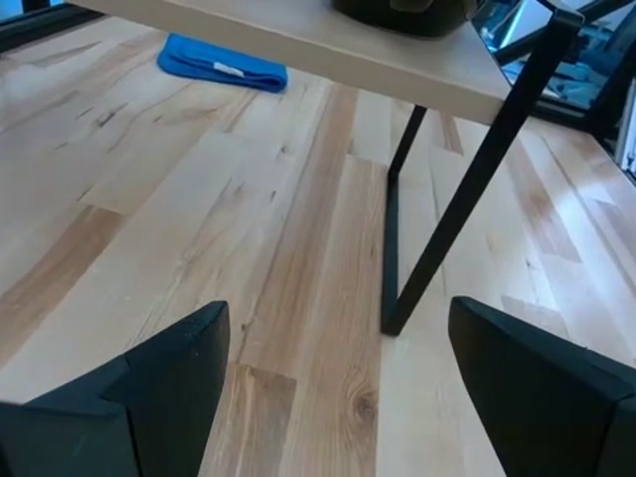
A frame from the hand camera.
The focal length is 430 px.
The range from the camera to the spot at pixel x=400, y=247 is 33.3 centimetres.
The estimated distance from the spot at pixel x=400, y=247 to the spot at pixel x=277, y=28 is 20.2 centimetres.
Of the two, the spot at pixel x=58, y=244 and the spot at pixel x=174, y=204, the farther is the spot at pixel x=174, y=204.
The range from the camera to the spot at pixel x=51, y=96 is 36.9 centimetres.
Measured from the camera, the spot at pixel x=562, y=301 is 33.4 centimetres away.
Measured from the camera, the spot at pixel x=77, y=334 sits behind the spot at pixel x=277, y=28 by 3.4 centimetres.
